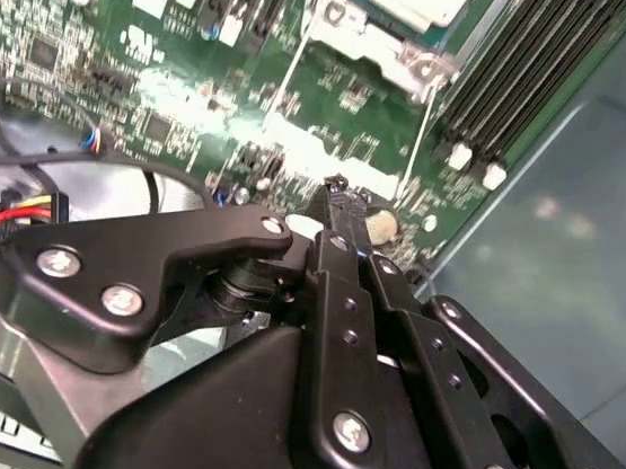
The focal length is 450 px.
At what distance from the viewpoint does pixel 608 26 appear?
0.628ft

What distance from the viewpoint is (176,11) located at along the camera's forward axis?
190mm

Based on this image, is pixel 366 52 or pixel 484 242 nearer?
pixel 366 52

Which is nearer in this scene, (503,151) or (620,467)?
(620,467)

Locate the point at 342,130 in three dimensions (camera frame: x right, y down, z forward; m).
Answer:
(0.014, -0.050, 0.216)

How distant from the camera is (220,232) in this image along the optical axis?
0.336 feet

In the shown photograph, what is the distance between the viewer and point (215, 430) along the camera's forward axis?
6.1 centimetres

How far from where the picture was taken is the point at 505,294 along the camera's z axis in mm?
195

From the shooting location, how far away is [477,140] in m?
0.213

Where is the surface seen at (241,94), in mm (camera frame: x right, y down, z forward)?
(-33, -66, 208)

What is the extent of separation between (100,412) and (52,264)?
0.024m

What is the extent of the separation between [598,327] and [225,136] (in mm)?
182

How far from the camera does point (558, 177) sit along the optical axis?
0.642ft

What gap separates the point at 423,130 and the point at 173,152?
0.124m

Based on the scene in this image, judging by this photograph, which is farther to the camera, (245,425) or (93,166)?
(93,166)

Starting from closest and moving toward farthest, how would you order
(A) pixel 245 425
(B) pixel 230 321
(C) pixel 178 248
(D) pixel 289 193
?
(A) pixel 245 425
(C) pixel 178 248
(B) pixel 230 321
(D) pixel 289 193

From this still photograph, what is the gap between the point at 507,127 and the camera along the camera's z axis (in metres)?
0.212

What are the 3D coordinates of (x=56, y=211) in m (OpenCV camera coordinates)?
(-0.117, -0.011, 0.199)

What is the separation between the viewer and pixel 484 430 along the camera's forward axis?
0.079m

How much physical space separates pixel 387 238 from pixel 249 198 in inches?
3.00

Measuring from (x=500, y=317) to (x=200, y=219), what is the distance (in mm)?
144

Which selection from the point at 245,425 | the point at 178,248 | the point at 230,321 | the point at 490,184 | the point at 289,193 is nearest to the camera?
the point at 245,425

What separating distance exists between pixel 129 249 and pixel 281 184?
0.153 m
